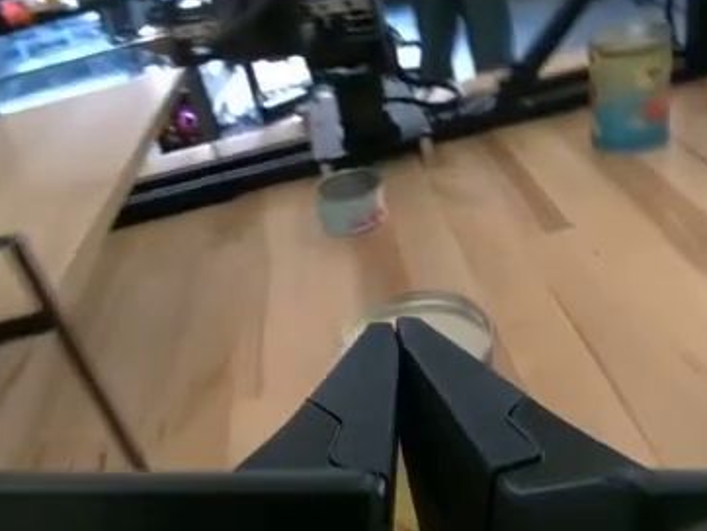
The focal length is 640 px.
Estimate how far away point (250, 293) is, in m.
0.506
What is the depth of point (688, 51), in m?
0.650
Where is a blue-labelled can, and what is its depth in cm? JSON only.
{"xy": [631, 51], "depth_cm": 51.3}
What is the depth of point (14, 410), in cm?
44.6
